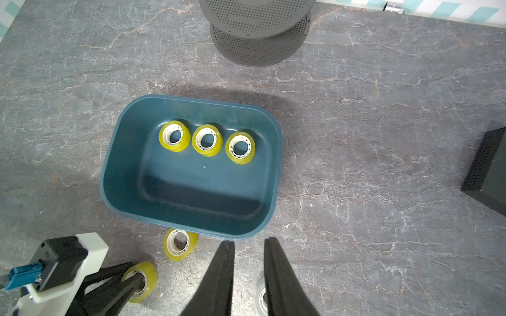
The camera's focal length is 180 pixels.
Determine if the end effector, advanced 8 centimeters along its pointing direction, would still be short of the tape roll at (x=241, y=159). yes
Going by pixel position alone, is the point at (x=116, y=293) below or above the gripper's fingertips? below
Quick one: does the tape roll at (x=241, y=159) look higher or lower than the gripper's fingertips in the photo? higher
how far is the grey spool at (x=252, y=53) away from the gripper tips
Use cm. 33.2
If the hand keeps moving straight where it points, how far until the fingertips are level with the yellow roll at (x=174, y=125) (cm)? 22.9
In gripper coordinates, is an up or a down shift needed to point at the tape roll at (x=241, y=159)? down
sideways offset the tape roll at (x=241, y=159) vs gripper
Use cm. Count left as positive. +1.4
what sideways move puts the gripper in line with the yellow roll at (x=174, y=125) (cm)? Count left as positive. +13.1
